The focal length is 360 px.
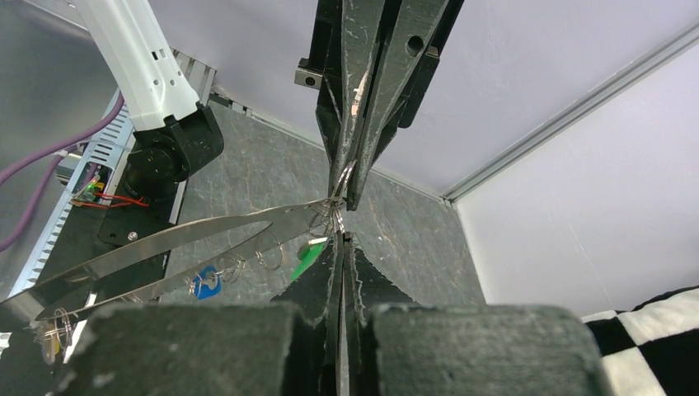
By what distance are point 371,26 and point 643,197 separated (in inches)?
30.45

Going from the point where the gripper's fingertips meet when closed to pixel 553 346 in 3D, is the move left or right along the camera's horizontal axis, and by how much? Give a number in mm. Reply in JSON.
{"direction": "right", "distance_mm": 20}

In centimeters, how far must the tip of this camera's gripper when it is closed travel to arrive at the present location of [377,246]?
57.2

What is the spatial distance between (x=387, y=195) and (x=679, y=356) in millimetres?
545

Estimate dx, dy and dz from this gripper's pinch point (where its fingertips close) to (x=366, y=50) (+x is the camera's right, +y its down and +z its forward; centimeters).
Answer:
(1.0, -8.5, 1.5)

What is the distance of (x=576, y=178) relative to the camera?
0.798 meters

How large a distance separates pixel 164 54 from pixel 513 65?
25.94 inches

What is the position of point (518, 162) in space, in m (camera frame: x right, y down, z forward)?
(0.446, -0.097, 0.930)

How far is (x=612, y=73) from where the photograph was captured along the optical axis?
0.767m

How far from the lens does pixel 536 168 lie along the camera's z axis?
88.2cm

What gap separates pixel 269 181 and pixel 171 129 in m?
0.266

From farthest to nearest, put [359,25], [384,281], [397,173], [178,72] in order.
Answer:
[397,173], [178,72], [359,25], [384,281]

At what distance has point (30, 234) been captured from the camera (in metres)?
0.375

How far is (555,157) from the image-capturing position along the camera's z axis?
849 millimetres

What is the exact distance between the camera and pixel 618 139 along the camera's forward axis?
0.754 metres

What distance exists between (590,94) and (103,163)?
0.952 m

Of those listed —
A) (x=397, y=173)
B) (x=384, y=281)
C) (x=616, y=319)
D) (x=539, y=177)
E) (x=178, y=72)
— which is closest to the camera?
(x=384, y=281)

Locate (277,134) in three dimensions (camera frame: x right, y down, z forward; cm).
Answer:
(-14.0, -13.0, 71.1)

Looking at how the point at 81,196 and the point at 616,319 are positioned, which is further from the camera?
the point at 616,319

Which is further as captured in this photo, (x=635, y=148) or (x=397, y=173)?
(x=397, y=173)

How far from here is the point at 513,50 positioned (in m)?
0.707

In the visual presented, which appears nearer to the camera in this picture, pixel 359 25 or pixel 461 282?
pixel 359 25

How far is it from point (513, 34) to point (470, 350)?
0.790m

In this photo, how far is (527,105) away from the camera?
820 millimetres

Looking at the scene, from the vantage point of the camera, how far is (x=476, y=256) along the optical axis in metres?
0.931

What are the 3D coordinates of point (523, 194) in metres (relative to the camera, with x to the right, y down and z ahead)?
(0.439, -0.012, 0.890)

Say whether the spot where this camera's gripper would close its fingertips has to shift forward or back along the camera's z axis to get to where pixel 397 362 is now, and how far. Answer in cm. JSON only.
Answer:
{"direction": "back", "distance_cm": 11.9}
